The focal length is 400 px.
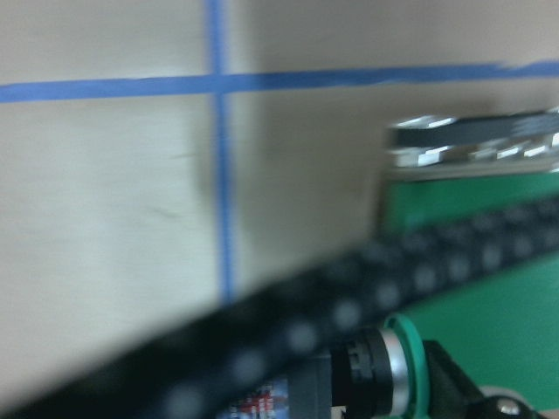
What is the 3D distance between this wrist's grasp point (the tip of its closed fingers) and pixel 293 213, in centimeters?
11.8

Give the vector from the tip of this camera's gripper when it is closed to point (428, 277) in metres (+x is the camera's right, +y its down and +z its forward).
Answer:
(0.046, -0.031, 0.001)

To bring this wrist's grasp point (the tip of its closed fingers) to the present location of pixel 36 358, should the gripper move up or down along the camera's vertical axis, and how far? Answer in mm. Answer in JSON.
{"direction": "down", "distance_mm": 47}

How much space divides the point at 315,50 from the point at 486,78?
0.11 metres

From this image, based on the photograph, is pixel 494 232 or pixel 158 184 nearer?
pixel 494 232

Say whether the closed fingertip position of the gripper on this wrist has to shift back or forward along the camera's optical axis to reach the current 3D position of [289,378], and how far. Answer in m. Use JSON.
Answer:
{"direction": "back", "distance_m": 0.032}

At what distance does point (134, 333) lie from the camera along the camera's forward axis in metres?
0.29

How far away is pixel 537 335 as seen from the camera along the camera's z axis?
0.769ft

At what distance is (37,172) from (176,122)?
91 mm

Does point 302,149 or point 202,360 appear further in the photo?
point 302,149

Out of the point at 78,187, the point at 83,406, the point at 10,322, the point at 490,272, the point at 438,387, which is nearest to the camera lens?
the point at 83,406

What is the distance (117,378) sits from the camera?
0.341ft

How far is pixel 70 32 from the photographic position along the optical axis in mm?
226

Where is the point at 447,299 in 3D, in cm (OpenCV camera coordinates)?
(9.1, 4.9, 22.1)

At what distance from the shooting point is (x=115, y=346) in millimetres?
289

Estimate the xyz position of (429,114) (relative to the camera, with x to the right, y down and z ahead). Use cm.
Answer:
(9.5, -6.2, 26.0)

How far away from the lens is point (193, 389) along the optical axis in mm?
118

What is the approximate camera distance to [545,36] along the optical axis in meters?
0.25

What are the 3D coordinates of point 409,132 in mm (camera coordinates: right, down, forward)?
(69, -43, 218)

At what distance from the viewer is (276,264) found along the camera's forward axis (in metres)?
0.28

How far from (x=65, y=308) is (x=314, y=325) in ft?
0.73

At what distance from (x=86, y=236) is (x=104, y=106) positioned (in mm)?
84

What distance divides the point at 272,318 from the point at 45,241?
20.5cm

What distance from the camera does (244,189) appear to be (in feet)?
0.85

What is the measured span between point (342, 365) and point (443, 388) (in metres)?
0.03

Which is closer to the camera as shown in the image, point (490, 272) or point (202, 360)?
point (202, 360)

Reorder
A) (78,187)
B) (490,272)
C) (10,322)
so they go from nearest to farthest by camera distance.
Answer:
(490,272)
(78,187)
(10,322)
